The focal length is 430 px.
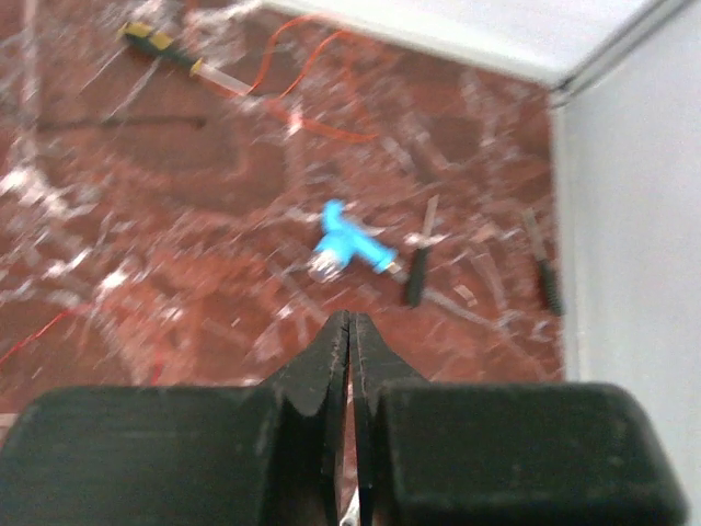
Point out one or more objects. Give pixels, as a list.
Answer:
- orange wires (266, 68)

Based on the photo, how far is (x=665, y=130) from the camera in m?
0.513

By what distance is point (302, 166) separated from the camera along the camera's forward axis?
0.501 m

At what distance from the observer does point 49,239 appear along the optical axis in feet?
1.357

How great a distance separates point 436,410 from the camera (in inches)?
1.28

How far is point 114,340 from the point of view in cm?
40.9

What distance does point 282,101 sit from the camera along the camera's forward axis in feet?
1.683

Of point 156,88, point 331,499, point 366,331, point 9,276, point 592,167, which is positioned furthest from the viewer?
point 592,167

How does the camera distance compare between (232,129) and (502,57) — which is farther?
(502,57)

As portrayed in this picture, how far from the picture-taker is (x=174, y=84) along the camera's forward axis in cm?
48.2

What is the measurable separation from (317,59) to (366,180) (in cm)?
16.9

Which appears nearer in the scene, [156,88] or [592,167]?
[156,88]

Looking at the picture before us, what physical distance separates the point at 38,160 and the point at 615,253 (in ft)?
2.227

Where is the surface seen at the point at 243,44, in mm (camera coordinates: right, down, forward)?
(-133, -269, 517)

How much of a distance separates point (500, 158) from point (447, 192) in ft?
0.330

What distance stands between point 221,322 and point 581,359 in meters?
0.446

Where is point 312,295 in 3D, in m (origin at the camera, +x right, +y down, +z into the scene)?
(-0.044, 0.032, 0.470)

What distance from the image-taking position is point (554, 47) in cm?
61.1
